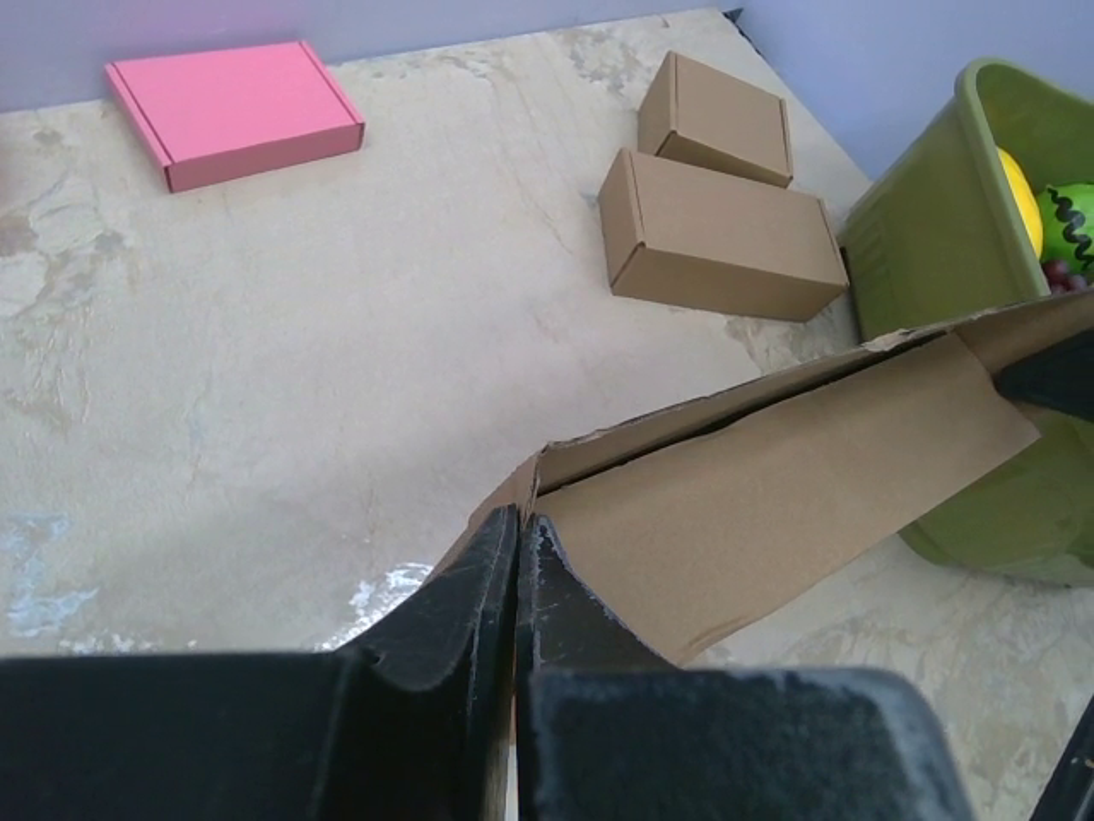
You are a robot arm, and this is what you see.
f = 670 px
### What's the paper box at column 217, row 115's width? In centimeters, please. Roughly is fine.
Around 8 centimeters.

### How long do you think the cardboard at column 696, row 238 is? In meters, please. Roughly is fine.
Around 0.19 meters.

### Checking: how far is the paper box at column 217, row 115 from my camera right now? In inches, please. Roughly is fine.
Around 16 inches.

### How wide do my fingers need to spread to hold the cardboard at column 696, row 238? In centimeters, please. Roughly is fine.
Around 10 centimeters.

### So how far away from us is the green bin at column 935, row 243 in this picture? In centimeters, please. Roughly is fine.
Around 47 centimeters.

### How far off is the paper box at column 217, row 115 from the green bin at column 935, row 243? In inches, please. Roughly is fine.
Around 19 inches.

